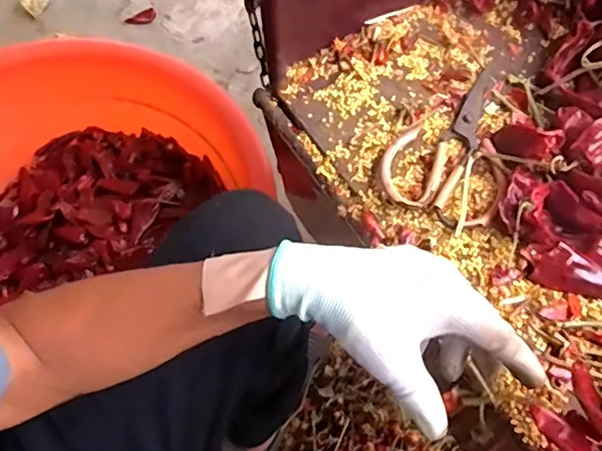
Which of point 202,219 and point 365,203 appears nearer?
point 202,219

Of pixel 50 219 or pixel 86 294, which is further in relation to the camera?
pixel 50 219

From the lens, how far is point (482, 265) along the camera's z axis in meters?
0.453

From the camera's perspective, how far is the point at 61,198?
0.854 meters

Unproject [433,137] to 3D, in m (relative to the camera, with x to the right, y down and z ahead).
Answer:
(0.127, -0.085, 0.517)

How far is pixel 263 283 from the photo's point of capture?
1.057 ft

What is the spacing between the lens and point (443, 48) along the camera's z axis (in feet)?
1.864

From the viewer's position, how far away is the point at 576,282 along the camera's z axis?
431mm

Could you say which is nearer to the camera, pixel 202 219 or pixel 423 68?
pixel 202 219

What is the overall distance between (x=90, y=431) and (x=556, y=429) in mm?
330

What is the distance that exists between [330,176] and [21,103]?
23.15 inches

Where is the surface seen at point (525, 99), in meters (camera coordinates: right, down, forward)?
(0.220, -0.124, 0.527)

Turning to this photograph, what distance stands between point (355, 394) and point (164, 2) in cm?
89.1

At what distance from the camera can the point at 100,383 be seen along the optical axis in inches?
15.12

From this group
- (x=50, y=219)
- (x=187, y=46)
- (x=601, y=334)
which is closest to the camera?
(x=601, y=334)

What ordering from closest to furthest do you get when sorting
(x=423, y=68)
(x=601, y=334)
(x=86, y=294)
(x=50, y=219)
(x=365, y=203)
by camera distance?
(x=86, y=294) < (x=601, y=334) < (x=365, y=203) < (x=423, y=68) < (x=50, y=219)

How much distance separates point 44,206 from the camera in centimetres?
85.4

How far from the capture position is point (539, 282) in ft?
1.430

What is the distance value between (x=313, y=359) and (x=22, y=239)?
0.499 metres

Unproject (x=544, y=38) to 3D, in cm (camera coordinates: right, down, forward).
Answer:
(25.7, -19.8, 56.7)

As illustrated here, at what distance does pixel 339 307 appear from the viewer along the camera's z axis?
315 mm

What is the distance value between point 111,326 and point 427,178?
0.971 feet

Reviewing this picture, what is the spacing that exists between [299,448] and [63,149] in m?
0.625
